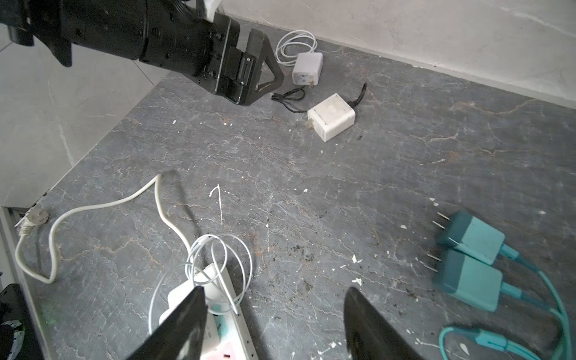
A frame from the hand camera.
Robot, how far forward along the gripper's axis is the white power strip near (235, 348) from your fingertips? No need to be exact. Roughly 6 centimetres ahead of the tips.
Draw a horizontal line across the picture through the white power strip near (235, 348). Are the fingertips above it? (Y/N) Y.
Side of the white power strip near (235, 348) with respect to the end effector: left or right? Looks like left.
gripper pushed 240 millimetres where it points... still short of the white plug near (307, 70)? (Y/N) Y
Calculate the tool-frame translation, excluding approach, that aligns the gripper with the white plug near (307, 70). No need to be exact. The gripper should go 6 centimetres to the right and 9 centimetres up.
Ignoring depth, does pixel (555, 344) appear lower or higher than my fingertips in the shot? Pixel (555, 344) is lower in the shot.
